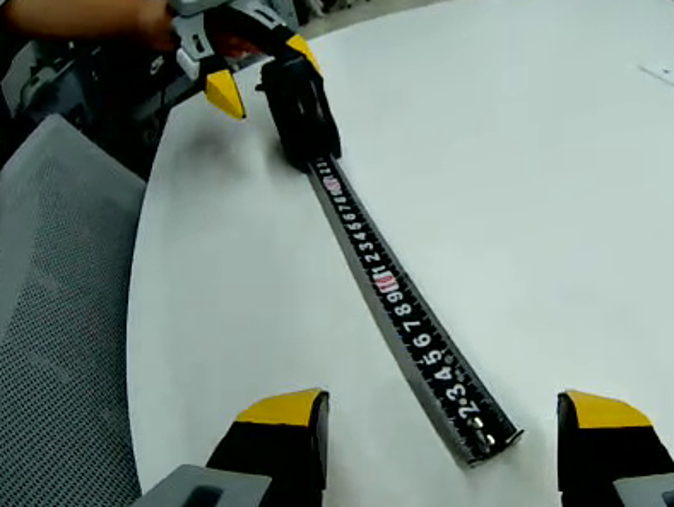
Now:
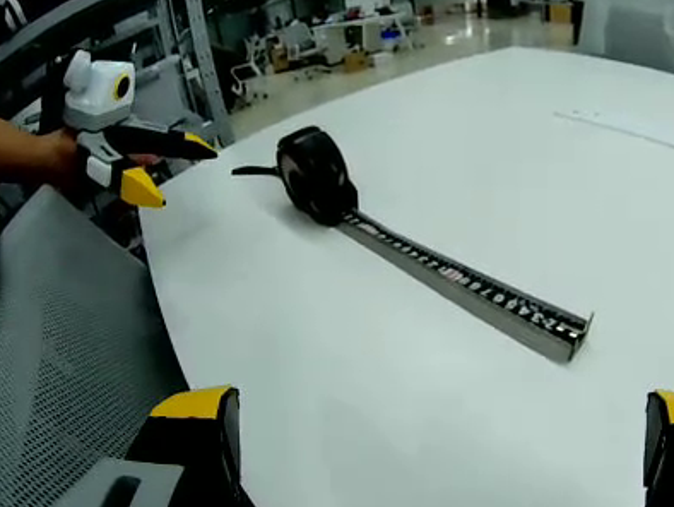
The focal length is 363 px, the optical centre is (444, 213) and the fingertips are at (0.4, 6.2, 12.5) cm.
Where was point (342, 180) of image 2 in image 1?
[322, 116]
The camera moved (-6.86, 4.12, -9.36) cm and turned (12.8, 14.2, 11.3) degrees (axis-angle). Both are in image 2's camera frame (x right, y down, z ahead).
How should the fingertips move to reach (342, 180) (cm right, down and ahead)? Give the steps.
Same point in image 1: (322, 116)
Lens distortion: small
With the camera's turn undone = (322, 116) rotated by (-12.8, -14.2, -11.3) degrees = (205, 230)
Parallax in x = 205 - 342 = -137 px
Pixels from centre = 205 - 444 = -239 px
Depth = (focal length × move right - pixels from centre × move ahead) / parallax = (363 × (-6.86) - (-239) × (-9.36)) / (-137) = (-2490.18 - 2237.04) / (-137) = -4727.22 / (-137) = 34.5 cm
Right of the camera ≈ -9.9 cm
Down from the camera ≈ -3.2 cm
Offset = (right, down, depth) - fingertips = (-9.9, -3.2, 34.5) - (0.4, 6.2, 12.5) = (-10.3, -9.4, 22.0) cm
Is that point where the fingertips would close? no
